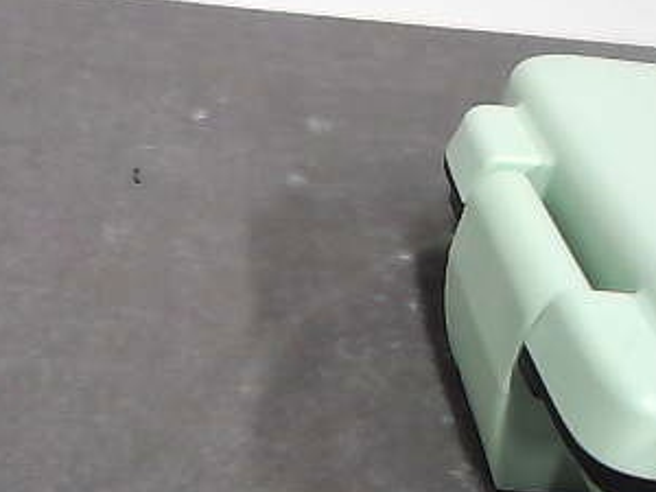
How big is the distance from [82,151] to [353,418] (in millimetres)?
218

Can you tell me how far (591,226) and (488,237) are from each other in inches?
1.20

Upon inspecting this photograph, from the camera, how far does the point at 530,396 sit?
0.287 m

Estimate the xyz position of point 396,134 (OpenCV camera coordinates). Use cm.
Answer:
(3.7, -6.0, 55.0)

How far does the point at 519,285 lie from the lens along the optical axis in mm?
289

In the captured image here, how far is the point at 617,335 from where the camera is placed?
251 mm

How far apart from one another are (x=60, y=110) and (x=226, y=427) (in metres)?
0.258

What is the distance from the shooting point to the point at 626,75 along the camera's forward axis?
0.392 metres

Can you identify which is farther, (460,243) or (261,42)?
(261,42)

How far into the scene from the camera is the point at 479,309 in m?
0.318

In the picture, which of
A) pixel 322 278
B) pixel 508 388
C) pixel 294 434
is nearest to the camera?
pixel 508 388

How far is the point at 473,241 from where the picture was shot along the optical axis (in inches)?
13.06

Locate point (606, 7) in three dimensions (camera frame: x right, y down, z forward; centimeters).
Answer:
(19.4, -16.7, 74.0)

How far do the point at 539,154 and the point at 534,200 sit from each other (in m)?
0.026

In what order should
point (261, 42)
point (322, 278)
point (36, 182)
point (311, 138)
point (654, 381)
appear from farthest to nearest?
point (261, 42) > point (311, 138) > point (36, 182) > point (322, 278) > point (654, 381)

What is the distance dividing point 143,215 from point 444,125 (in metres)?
0.207

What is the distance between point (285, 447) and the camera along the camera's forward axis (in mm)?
313

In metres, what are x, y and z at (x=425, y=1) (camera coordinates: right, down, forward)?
(0.067, -0.171, 0.723)

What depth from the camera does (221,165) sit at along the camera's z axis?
48.5 centimetres

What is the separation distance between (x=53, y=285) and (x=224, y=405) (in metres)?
0.092

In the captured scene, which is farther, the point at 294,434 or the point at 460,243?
the point at 460,243

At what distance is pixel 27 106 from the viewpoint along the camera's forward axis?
0.512 metres

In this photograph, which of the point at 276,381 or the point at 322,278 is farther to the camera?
the point at 322,278
